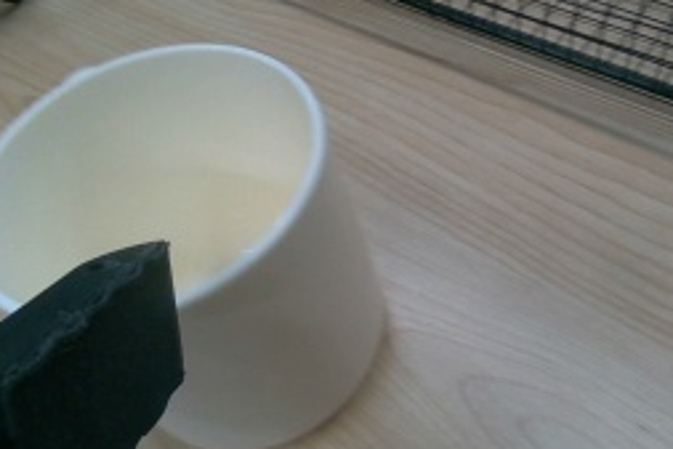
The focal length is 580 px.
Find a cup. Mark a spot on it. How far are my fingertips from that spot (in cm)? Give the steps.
Where the fingertips would meet: pixel (457, 256), depth: about 11.2 cm
Cup: pixel (171, 150), depth: about 17.0 cm
Forward = object depth - fingertip depth = 17.0 - 11.2 = 5.8 cm
Right of the fingertips: about -7.9 cm
Down from the fingertips: about -2.8 cm
Total distance = sqrt(forward^2 + right^2 + down^2) = sqrt(5.8^2 + (-7.9)^2 + (-2.8)^2) = 10.2 cm
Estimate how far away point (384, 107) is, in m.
0.26
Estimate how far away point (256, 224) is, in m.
0.20
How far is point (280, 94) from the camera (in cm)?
14.8
